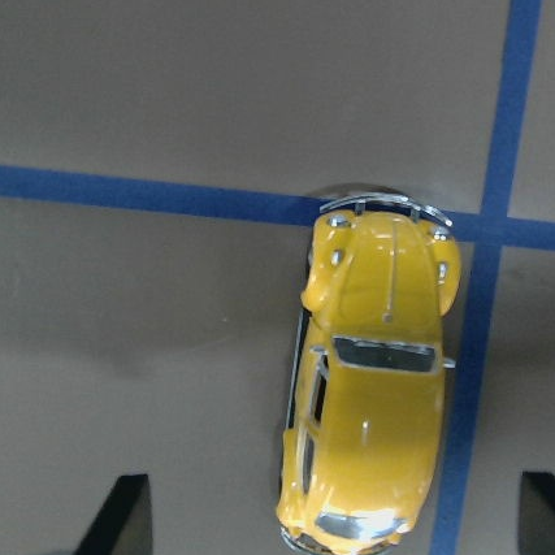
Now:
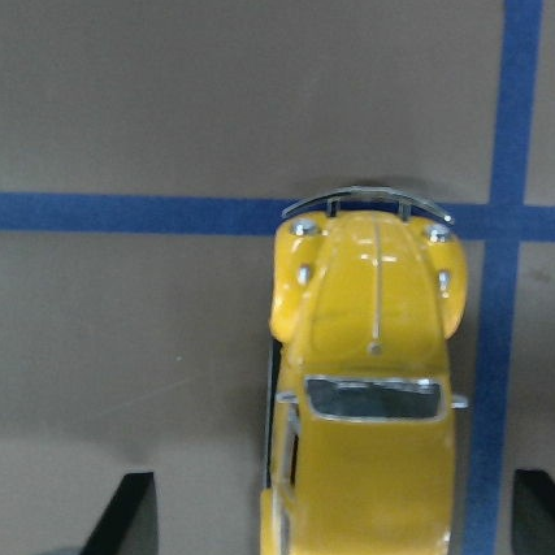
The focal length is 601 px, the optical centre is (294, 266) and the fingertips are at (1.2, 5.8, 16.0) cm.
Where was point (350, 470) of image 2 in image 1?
[365, 406]
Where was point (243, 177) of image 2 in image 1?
[289, 178]
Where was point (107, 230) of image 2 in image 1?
[177, 212]
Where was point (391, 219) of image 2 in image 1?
[405, 220]
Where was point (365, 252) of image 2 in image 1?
[384, 244]
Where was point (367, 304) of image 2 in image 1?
[383, 284]
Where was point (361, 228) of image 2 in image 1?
[382, 225]
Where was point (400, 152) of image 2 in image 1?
[414, 168]
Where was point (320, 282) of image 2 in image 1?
[348, 264]
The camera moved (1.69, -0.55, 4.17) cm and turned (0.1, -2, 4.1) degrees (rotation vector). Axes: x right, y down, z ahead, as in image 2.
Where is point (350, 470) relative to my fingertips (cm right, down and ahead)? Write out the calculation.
Match in image 1: (365, 406)
Lens distortion: small
Corrected for the turn = (365, 406) rotated by (-0.1, 2, -4.1) degrees = (396, 402)
Disparity in y = 402 - 470 = -68 px
Pixels from centre = 402 - 266 = 136 px
Depth = (focal length * move down - pixels from centre * move ahead) / disparity = (601 * (-0.55) - 136 * 4.17) / (-68) = (-330.55 - 567.12) / (-68) = -897.67 / (-68) = 13.2 cm
Right of the camera = (x - centre x) * depth / focal length = (350 - 294) * 13.2 / 601 = 1.2 cm
Down from the camera = (y - centre y) * depth / focal length = (470 - 266) * 13.2 / 601 = 4.5 cm
From the fingertips = (right, down, depth) - fingertips = (1.2, 4.5, 13.2) - (1.2, 5.8, 16.0) = (0.0, -1.3, -2.8) cm
Would closing now pinch that exact spot? maybe
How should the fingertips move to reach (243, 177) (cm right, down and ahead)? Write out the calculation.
Match in image 1: (289, 178)
Lens distortion: small
Corrected for the turn = (289, 178) rotated by (-0.1, 2, -4.1) degrees = (304, 179)
Disparity in x = 304 - 243 = 61 px
Pixels from centre = 304 - 294 = 10 px
Depth = (focal length * move right - pixels from centre * move ahead) / disparity = (601 * 1.69 - 10 * 4.17) / 61 = (1015.69 - 41.7) / 61 = 973.99 / 61 = 16.0 cm
Right of the camera = (x - centre x) * depth / focal length = (243 - 294) * 16.0 / 601 = -1.4 cm
Down from the camera = (y - centre y) * depth / focal length = (177 - 266) * 16.0 / 601 = -2.4 cm
From the fingertips = (right, down, depth) - fingertips = (-1.4, -2.4, 16.0) - (1.2, 5.8, 16.0) = (-2.6, -8.2, 0.0) cm
Would closing now pinch that exact spot? no
